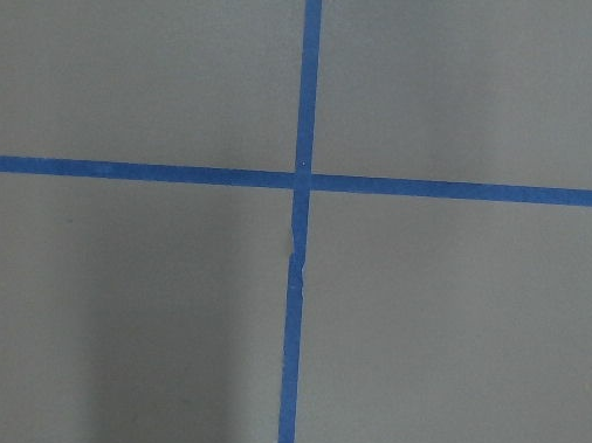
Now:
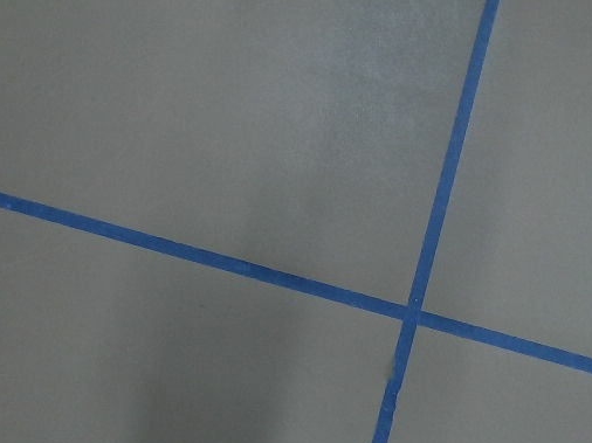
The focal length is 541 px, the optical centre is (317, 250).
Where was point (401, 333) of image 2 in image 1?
[295, 203]
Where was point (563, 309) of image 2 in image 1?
[468, 139]
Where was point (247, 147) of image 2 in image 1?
[79, 32]
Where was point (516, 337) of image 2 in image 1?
[421, 181]
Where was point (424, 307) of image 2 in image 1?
[314, 170]
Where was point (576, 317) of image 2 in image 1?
[484, 145]
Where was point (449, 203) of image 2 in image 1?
[321, 47]
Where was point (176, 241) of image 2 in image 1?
[25, 156]
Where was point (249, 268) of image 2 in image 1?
[113, 168]
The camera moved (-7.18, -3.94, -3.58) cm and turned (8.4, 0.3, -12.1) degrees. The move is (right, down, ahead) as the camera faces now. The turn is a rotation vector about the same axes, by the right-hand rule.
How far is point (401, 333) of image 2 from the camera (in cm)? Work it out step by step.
In image 1: (295, 203)
Lens distortion: small
Corrected for the turn = (295, 203) rotated by (-8.4, -0.3, 12.1) degrees = (294, 278)
Disparity in x = 294 - 401 = -107 px
Pixels from centre = 294 - 317 = -23 px
Depth = (focal length · move right - pixels from centre · move ahead) / disparity = (541 · (-7.18) - (-23) · (-3.58)) / (-107) = (-3884.38 - 82.34) / (-107) = -3966.72 / (-107) = 37.1 cm
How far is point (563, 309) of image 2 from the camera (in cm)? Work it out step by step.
In image 1: (468, 139)
Lens distortion: small
Corrected for the turn = (468, 139) rotated by (-8.4, -0.3, 12.1) degrees = (474, 252)
Disparity in x = 474 - 563 = -89 px
Pixels from centre = 474 - 317 = 157 px
Depth = (focal length · move right - pixels from centre · move ahead) / disparity = (541 · (-7.18) - 157 · (-3.58)) / (-89) = (-3884.38 - (-562.06)) / (-89) = -3322.32 / (-89) = 37.3 cm
